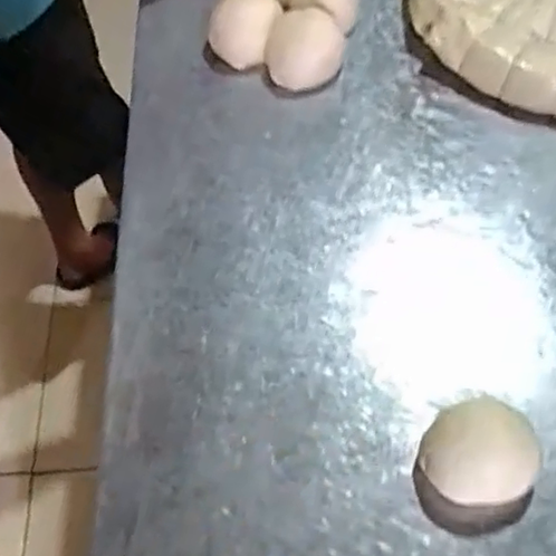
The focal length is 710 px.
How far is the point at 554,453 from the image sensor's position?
52.1 centimetres

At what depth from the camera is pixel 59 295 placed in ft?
5.075

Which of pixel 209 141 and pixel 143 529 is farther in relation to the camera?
pixel 209 141

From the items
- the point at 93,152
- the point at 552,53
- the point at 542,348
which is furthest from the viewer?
the point at 93,152

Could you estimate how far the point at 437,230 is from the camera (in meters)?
0.656

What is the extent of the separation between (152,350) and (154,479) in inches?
4.49

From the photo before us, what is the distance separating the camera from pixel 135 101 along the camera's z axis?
0.737 meters

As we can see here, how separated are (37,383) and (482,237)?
3.558 ft

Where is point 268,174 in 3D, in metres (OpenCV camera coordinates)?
(-0.009, -0.097, 0.693)

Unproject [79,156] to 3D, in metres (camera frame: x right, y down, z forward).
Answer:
(-0.306, -0.185, 1.140)

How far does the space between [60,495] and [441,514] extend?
986 mm

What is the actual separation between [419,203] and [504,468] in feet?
0.868

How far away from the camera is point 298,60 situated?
0.797m

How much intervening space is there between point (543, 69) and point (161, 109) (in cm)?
38.0

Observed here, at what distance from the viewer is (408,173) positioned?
67.9 cm

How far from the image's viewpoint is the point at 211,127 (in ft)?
2.381

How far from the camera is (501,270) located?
627mm

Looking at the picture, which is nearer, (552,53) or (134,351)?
(134,351)

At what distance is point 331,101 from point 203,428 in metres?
0.362

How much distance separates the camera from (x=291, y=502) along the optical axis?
525 millimetres

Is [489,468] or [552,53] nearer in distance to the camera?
[489,468]

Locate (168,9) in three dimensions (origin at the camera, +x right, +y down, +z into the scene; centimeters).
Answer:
(-11.5, -27.9, 78.5)

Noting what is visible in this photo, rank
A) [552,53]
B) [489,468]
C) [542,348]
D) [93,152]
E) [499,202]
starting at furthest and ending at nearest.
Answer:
1. [93,152]
2. [552,53]
3. [499,202]
4. [542,348]
5. [489,468]
